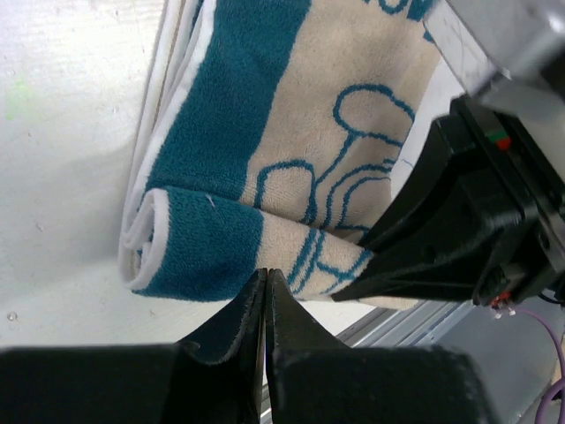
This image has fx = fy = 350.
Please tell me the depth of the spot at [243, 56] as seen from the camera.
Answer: 16 cm.
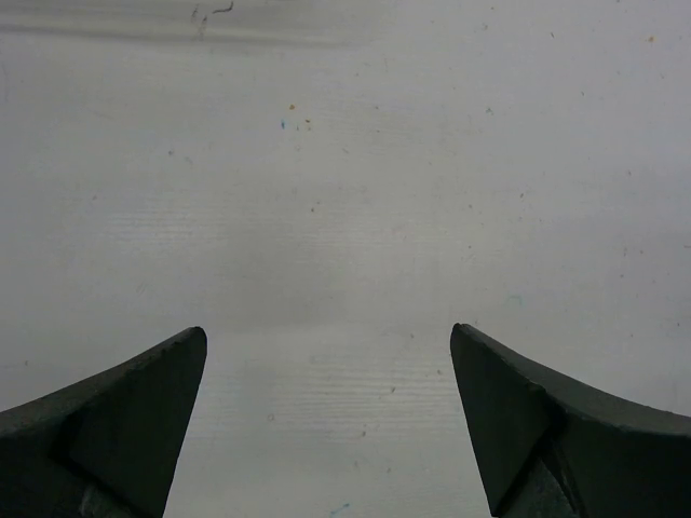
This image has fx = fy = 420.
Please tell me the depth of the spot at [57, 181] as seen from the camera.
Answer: 26 cm.
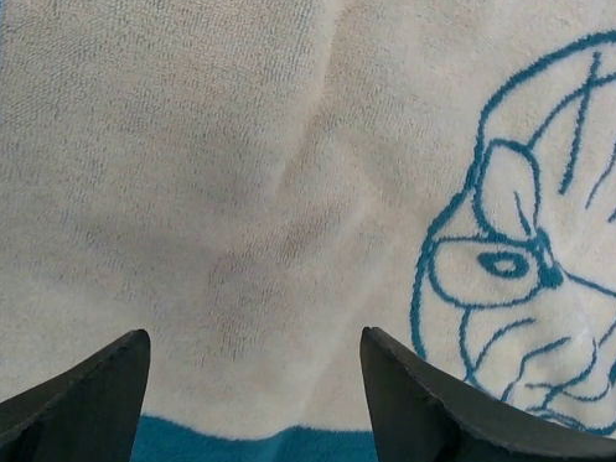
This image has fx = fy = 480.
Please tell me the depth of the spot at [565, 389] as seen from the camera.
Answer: 30 cm.
